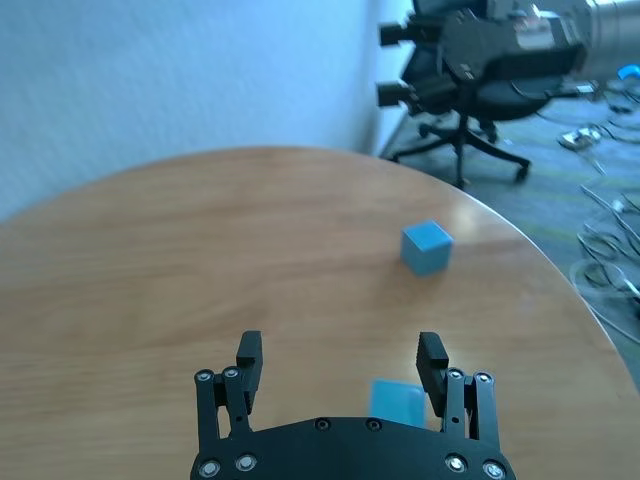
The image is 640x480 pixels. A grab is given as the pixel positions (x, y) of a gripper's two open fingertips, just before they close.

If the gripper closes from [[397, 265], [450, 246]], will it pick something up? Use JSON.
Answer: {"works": true}

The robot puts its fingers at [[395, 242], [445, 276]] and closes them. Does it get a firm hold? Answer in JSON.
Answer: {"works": true}

